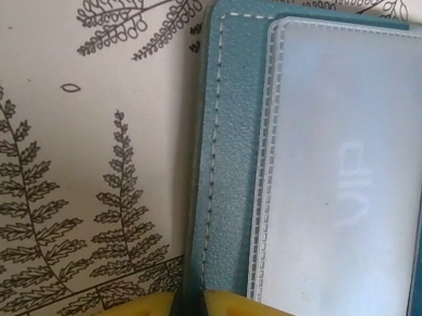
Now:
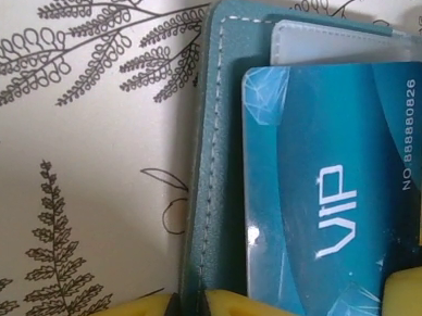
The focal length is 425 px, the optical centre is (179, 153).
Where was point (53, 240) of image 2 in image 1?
[121, 187]
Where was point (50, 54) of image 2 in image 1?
[130, 12]
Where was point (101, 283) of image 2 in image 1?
[160, 233]
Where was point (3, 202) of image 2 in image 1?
[80, 146]
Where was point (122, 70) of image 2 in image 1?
[192, 31]
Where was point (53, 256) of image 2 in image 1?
[120, 202]
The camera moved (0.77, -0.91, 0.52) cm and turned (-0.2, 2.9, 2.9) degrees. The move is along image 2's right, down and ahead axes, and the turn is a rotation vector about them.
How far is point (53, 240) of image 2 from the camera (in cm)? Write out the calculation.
In image 1: (121, 187)
Lens distortion: small
Corrected for the turn = (121, 187) rotated by (0.2, -2.9, -2.9) degrees = (101, 189)
Disparity in y = 189 - 240 = -51 px
Pixels from centre = 189 - 153 = 36 px
Depth = (focal length * move down - pixels from centre * move ahead) / disparity = (425 * (-0.91) - 36 * 0.52) / (-51) = (-386.75 - 18.72) / (-51) = -405.47 / (-51) = 8.0 cm
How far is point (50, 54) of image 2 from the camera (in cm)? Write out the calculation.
In image 1: (130, 12)
Lens distortion: small
Corrected for the turn = (130, 12) rotated by (0.2, -2.9, -2.9) degrees = (101, 13)
Disparity in x = 101 - 50 = 51 px
Pixels from centre = 101 - 179 = -78 px
Depth = (focal length * move right - pixels from centre * move ahead) / disparity = (425 * 0.77 - (-78) * 0.52) / 51 = (327.25 - (-40.56)) / 51 = 367.81 / 51 = 7.2 cm
